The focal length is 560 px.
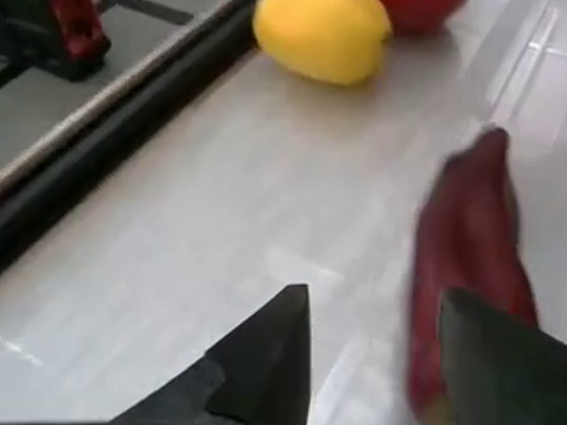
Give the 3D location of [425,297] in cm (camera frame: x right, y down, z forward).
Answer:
(4.3, 2.6, 16.4)

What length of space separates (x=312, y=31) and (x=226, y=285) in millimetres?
117

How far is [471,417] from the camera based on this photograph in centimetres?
8.5

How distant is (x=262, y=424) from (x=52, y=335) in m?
0.16

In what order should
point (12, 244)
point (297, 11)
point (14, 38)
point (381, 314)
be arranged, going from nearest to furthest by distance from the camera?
point (381, 314) < point (12, 244) < point (297, 11) < point (14, 38)

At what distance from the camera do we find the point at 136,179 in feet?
0.81

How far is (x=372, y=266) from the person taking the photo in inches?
8.24

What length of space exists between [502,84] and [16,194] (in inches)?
8.99

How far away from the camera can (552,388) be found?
6.3 centimetres

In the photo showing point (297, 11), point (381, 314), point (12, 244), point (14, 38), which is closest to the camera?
point (381, 314)

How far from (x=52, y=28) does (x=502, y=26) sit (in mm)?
1489

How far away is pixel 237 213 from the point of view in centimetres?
23.0

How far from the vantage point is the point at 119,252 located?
221 mm

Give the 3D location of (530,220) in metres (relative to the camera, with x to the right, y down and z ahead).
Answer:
(0.100, 0.003, 0.218)

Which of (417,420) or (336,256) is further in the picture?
(336,256)

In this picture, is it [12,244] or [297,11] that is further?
[297,11]

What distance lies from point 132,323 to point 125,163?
0.265 feet

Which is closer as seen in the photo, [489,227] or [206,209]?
[489,227]

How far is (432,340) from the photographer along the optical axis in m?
0.15

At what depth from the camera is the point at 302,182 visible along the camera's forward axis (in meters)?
0.24

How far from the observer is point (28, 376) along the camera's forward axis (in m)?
0.19

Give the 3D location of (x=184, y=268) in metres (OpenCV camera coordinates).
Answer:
(-0.037, 0.021, 0.215)

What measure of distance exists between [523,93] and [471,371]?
0.22 m
